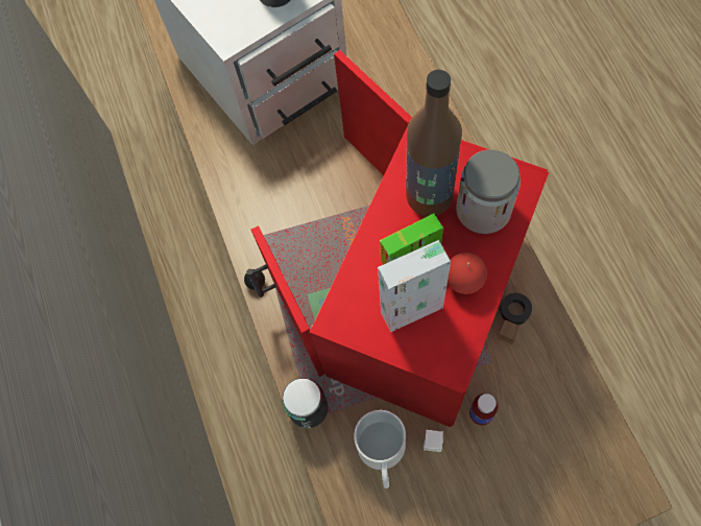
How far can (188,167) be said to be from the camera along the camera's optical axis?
8.289 feet

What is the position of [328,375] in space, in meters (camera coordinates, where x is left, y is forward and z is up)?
(0.040, 1.332, -0.202)

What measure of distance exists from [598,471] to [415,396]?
0.361m

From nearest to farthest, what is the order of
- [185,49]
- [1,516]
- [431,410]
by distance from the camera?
[1,516], [431,410], [185,49]

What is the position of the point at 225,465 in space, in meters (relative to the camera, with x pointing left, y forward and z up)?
(0.356, 2.135, -0.582)

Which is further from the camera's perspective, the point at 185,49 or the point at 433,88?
the point at 185,49

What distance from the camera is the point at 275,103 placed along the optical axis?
1.470 meters

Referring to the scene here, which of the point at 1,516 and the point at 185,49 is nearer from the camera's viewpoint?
the point at 1,516

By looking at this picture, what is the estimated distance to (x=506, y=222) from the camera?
1.134 meters

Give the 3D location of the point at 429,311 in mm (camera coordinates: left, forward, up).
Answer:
(-117, 1085, -72)

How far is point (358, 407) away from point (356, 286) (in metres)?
0.301

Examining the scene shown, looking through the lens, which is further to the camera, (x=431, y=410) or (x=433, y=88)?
(x=431, y=410)

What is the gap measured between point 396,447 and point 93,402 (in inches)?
20.58

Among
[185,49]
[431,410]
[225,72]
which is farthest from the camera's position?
[185,49]

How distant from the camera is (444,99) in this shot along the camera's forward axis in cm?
91.8

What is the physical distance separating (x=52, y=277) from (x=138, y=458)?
1.218 ft

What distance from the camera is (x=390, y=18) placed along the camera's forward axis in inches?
65.37

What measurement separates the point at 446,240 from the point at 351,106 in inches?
15.41

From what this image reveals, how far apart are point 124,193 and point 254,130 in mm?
1019

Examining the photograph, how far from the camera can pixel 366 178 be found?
1505 millimetres

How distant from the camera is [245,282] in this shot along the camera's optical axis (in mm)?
1400

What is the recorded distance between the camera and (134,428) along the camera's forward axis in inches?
57.10

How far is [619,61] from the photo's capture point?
2595 millimetres
